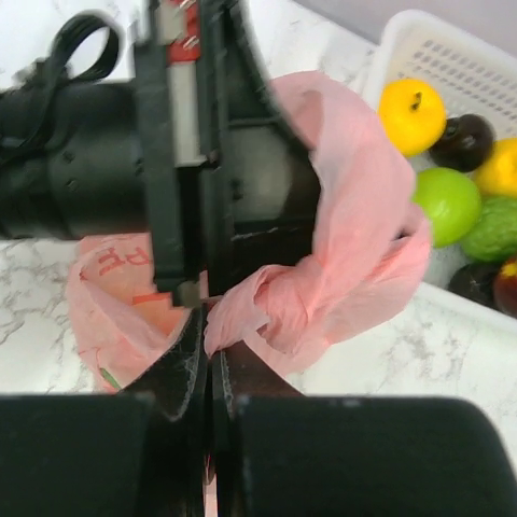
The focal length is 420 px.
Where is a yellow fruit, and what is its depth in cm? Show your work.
Location: (413, 113)
Edges: (399, 80), (426, 149)
Size in pixels = sqrt((426 - 399)**2 + (149 - 80)**2) = 74 px
Physical size ~ 7.4 cm
Distance from the camera = focal length * physical size / size in pixels = 420 * 7.4 / 74 = 42.0 cm
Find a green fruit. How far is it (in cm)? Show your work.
Location: (448, 196)
Edges: (433, 168), (463, 235)
Size in pixels = sqrt((463 - 433)**2 + (235 - 168)**2) = 73 px
Physical size ~ 7.1 cm
Distance from the camera = focal length * physical size / size in pixels = 420 * 7.1 / 73 = 40.8 cm
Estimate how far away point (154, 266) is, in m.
0.138
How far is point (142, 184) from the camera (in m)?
0.140
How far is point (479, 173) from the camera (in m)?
0.468
